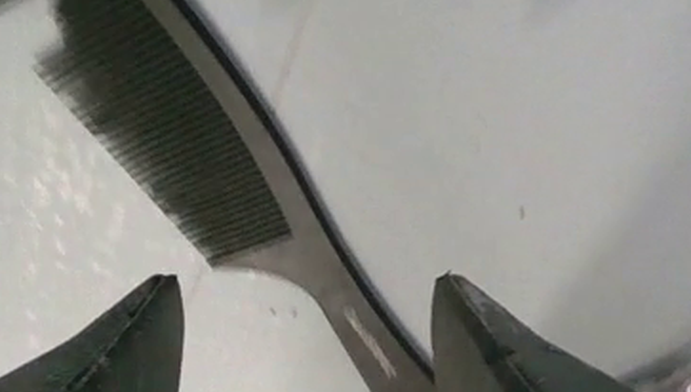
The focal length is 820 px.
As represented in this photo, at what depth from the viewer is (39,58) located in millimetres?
166

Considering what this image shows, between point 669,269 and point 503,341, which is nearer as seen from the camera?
point 503,341

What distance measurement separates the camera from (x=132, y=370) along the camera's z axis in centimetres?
10.5

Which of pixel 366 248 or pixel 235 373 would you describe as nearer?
pixel 366 248

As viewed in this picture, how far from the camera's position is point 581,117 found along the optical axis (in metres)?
0.18

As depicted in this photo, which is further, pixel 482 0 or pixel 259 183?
pixel 259 183

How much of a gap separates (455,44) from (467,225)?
0.05 meters

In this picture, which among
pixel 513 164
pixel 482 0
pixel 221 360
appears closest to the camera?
pixel 482 0

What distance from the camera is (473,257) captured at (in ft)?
0.68

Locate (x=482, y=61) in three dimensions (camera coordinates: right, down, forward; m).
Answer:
(0.028, -0.027, 0.169)

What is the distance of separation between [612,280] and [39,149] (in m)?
0.14

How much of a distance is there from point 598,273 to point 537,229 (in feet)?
0.08

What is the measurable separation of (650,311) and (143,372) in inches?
5.97

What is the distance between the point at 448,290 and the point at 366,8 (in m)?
0.06

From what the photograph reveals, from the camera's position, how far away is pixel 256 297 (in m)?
0.21

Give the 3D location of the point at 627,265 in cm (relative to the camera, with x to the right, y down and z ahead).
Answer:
(7.0, 1.7, 20.8)

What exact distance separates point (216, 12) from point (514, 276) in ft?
0.33

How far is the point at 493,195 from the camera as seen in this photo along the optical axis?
0.19m

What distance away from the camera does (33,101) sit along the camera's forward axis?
17.3 centimetres

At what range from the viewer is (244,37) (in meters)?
0.16

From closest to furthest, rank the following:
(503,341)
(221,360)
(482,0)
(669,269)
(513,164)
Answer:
(503,341), (482,0), (513,164), (669,269), (221,360)

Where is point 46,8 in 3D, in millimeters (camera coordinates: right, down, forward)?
(-59, -37, 158)

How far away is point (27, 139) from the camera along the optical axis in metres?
0.18
